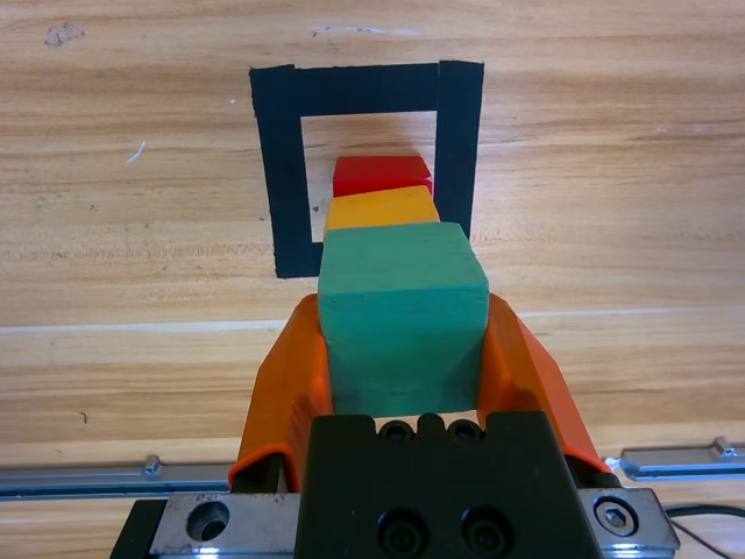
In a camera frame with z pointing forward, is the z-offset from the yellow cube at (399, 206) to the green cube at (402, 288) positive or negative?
Negative

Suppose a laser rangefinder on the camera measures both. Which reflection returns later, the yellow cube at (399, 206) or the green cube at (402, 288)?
The yellow cube

